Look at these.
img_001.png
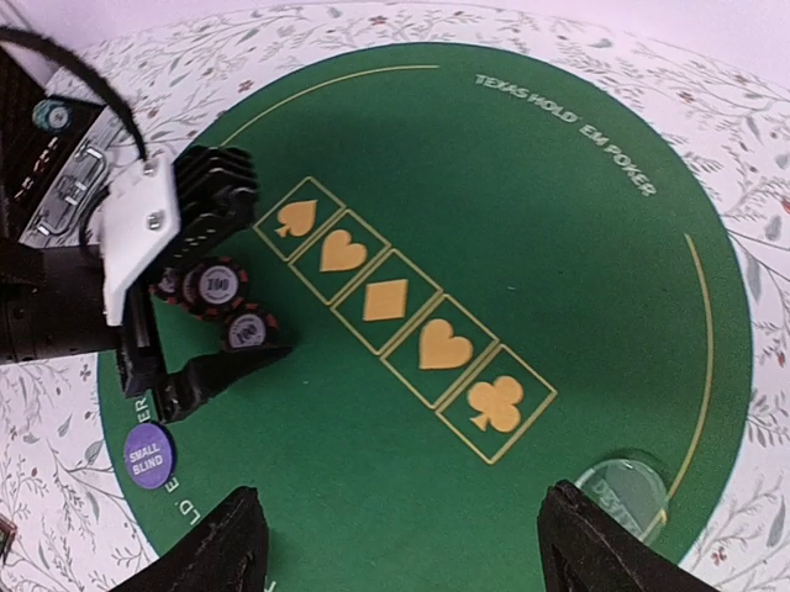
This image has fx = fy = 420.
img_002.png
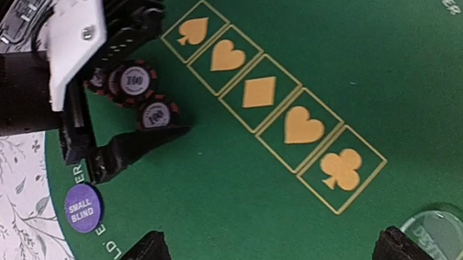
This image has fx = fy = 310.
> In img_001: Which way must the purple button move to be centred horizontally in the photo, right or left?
right
